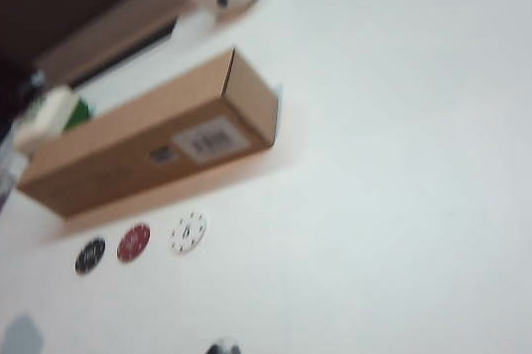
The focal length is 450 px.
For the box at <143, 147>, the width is 8.8 centimetres.
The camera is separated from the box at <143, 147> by 40.1 centimetres.
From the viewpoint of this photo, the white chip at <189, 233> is 37.2 centimetres away.
